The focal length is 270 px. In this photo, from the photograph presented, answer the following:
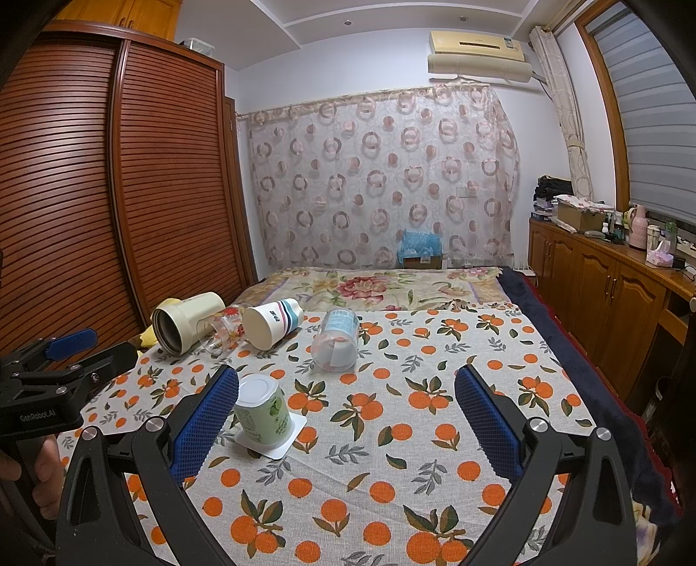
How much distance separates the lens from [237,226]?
4.673 feet

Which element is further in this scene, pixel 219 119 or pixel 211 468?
pixel 219 119

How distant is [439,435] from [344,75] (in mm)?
2492

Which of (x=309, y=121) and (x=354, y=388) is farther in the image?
(x=309, y=121)

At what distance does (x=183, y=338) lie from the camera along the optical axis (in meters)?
0.373

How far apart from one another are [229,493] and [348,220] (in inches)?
85.39

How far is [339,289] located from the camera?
1.355 meters

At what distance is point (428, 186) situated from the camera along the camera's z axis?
195.1 cm

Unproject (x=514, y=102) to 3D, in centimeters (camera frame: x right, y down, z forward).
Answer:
(138.5, -157.7, 146.5)

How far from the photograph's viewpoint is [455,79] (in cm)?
152.1

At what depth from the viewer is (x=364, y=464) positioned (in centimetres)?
20.1

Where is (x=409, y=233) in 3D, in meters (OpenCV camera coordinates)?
(0.513, -0.485, 2.114)

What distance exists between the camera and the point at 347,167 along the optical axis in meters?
2.028

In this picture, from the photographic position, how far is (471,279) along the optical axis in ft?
4.310

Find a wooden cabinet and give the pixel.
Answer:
[614, 301]

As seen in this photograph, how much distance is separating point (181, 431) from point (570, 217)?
6.373ft

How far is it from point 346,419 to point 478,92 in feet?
7.848

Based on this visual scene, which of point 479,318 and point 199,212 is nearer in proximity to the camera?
point 479,318
